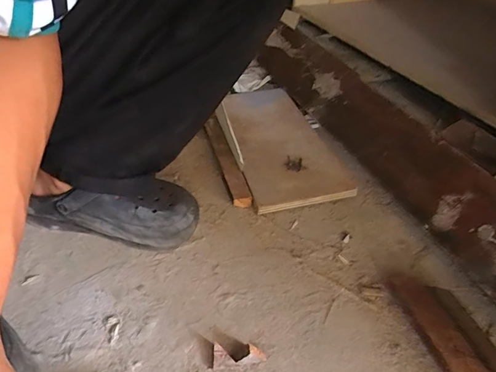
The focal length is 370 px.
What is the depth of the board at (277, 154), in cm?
73.1
